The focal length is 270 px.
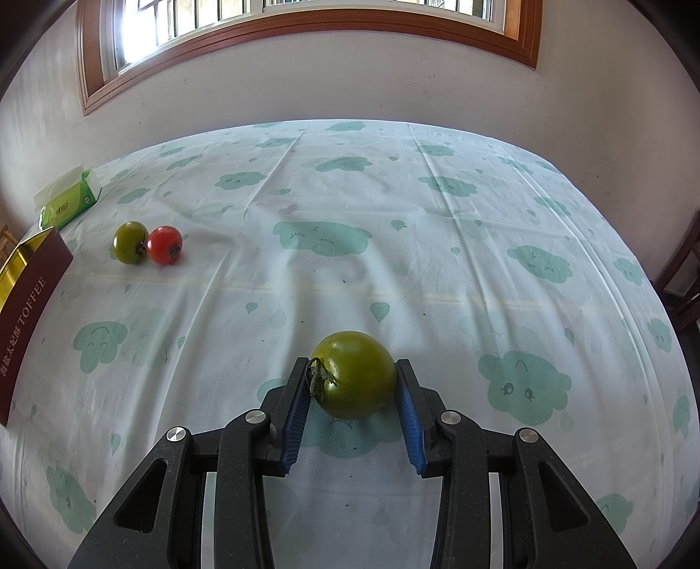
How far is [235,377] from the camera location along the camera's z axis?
0.12 metres

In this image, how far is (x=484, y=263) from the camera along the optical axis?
0.18 m

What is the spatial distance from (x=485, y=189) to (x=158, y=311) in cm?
33.5

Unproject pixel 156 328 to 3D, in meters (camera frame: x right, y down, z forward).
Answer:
(-0.126, 0.021, 0.140)

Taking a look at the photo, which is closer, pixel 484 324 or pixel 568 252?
pixel 484 324

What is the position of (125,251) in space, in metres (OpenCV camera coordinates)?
(-0.186, -0.036, 0.162)

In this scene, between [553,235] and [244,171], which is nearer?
[553,235]

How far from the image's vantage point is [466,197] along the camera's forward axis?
247 millimetres

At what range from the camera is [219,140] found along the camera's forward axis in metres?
0.38

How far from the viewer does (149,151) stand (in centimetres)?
41.9

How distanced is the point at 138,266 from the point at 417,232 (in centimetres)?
23.5

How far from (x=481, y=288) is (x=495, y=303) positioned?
0.01 m

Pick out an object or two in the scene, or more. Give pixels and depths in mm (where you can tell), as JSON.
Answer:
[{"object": "small red tomato", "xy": [165, 244], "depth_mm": 164}, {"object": "window", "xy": [306, 26]}, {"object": "green tomato", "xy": [131, 242], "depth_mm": 162}, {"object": "plain white wall", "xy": [350, 88], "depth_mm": 540}, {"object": "white cloth", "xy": [350, 272], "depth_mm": 172}]

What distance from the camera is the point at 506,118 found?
21.15 inches

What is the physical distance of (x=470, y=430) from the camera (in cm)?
6.7

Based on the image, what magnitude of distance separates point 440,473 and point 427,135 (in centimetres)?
47.1

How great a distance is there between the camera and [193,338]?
13.7cm

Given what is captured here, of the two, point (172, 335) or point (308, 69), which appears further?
point (308, 69)
